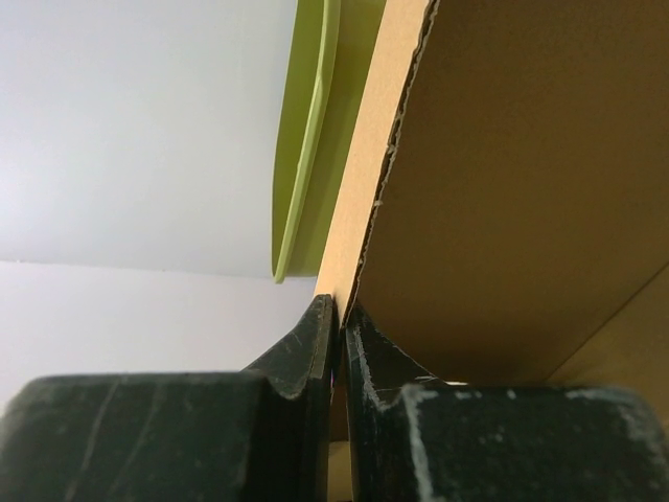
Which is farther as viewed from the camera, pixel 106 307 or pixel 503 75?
pixel 106 307

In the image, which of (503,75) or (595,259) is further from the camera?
(595,259)

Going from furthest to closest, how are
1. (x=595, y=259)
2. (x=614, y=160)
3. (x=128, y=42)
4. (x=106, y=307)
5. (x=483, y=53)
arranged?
(x=106, y=307)
(x=128, y=42)
(x=595, y=259)
(x=614, y=160)
(x=483, y=53)

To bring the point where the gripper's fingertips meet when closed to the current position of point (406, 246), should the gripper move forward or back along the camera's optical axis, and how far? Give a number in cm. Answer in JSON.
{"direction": "forward", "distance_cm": 3.1}

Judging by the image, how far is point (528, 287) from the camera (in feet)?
0.705

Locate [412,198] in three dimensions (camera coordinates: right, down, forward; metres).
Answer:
(0.028, -0.024, 0.164)

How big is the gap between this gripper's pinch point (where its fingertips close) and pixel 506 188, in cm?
8.7

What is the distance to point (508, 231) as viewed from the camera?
18.8 cm

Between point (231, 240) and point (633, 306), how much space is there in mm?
794

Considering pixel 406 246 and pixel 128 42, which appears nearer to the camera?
pixel 406 246

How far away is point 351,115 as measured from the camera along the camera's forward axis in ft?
1.105

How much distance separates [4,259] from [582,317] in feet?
3.619

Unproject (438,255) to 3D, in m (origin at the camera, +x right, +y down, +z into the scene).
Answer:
(0.044, -0.001, 0.190)

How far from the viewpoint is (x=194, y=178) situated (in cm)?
75.3

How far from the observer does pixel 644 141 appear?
0.164 m

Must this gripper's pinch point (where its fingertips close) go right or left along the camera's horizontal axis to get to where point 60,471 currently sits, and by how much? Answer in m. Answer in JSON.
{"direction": "left", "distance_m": 0.019}

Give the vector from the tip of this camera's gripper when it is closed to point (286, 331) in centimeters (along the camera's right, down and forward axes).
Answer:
(-13.0, 15.4, 81.5)

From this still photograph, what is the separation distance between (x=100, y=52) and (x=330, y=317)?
0.621 m

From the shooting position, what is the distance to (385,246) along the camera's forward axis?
17.6 centimetres

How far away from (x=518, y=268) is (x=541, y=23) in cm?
11.4

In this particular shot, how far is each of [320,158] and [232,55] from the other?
321 millimetres

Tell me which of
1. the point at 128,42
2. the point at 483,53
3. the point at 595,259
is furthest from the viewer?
the point at 128,42

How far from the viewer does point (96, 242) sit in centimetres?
87.3

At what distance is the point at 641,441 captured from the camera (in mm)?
30

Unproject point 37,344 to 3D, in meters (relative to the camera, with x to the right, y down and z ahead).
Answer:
(-0.613, 0.175, 0.814)

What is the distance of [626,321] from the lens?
227 mm

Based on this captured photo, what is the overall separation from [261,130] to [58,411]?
0.697m
